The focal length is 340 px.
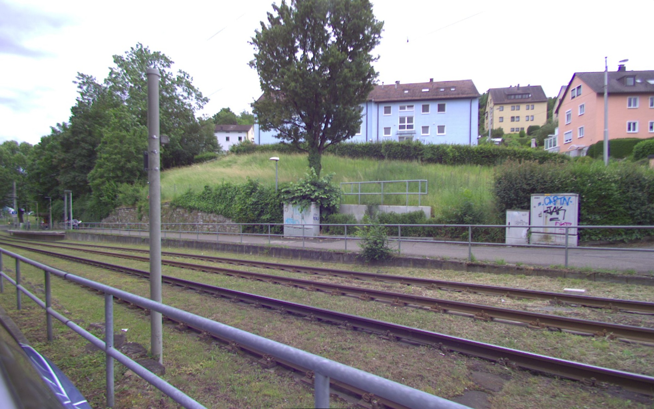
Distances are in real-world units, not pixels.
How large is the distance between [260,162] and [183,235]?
16.8m

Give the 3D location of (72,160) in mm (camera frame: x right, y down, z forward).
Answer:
(-30126, -5016, 41106)

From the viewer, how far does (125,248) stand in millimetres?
18814

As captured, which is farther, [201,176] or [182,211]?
[201,176]

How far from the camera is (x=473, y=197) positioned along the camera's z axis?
11417 mm

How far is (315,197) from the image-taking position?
15.8 metres

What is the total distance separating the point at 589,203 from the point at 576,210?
0.49 m

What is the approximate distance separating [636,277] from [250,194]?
644 inches

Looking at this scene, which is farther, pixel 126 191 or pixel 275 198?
pixel 126 191

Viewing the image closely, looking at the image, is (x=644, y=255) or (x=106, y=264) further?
(x=106, y=264)

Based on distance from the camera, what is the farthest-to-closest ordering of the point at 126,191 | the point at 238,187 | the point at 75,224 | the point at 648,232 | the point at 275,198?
the point at 75,224, the point at 126,191, the point at 238,187, the point at 275,198, the point at 648,232

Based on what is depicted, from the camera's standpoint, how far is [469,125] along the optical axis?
140 ft

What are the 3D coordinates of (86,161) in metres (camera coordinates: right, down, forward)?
(-28.49, -4.98, 41.17)

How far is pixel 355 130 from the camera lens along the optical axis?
23.0 meters

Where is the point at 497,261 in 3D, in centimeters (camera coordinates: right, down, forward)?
(408, 132, 791)

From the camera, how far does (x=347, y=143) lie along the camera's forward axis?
3706 centimetres

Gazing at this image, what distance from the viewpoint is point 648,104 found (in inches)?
1547

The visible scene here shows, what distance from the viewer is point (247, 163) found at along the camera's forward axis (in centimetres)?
3606

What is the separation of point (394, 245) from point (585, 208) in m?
5.30

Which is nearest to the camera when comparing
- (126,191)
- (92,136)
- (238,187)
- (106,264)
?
(106,264)

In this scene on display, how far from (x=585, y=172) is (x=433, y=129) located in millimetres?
35986

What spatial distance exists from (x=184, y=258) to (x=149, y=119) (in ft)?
36.7

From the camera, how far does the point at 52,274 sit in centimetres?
1096
